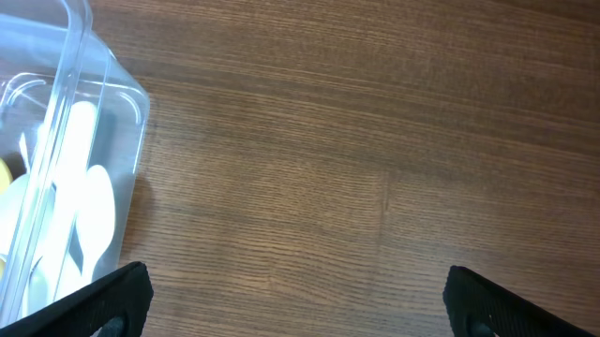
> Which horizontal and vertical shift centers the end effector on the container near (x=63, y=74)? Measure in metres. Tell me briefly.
About 0.102 m left and 0.054 m up.
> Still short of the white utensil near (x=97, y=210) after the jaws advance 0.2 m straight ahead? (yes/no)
No.
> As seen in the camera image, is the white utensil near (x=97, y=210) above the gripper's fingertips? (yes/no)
Yes.
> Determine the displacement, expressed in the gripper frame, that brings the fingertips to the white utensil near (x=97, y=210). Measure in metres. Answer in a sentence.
It's 0.132 m left, 0.037 m down and 0.096 m forward in the gripper's frame.
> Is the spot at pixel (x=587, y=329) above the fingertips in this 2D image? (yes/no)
No.
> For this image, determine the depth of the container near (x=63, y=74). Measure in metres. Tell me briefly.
0.131 m.
